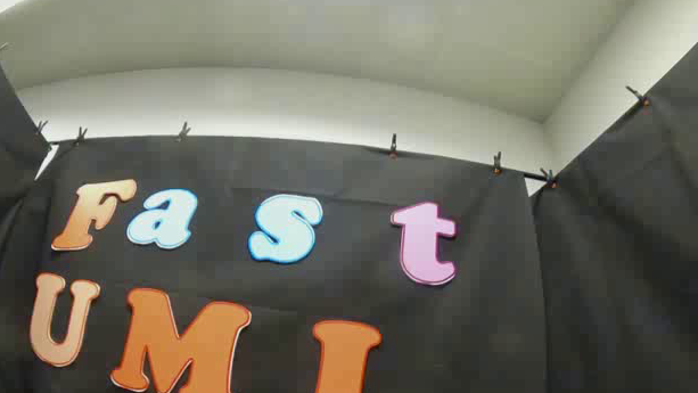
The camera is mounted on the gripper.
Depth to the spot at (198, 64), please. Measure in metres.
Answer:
2.214 metres
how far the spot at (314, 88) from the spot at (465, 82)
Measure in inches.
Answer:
36.3 inches
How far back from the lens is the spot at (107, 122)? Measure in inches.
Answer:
71.1 inches
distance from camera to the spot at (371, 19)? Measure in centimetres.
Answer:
186.2 centimetres
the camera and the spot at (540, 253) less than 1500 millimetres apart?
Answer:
Yes
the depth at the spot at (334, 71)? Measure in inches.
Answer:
88.4 inches
